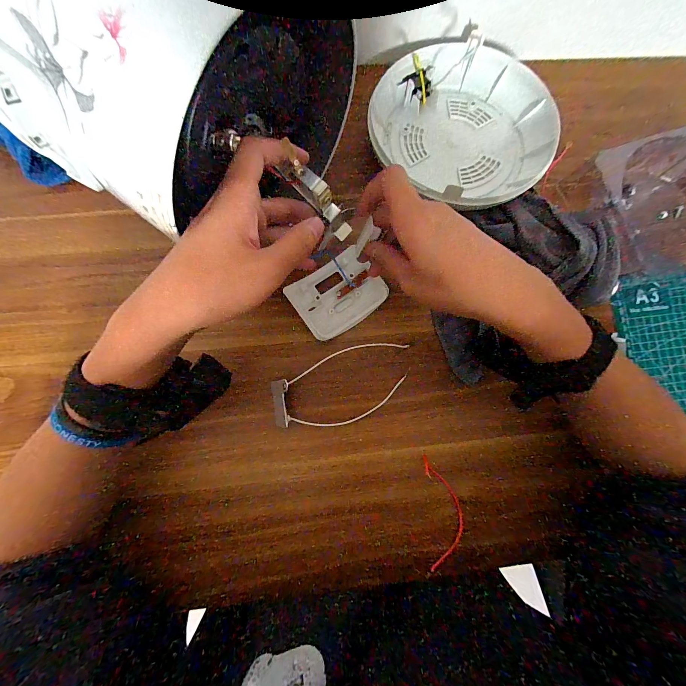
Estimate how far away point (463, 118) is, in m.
0.31
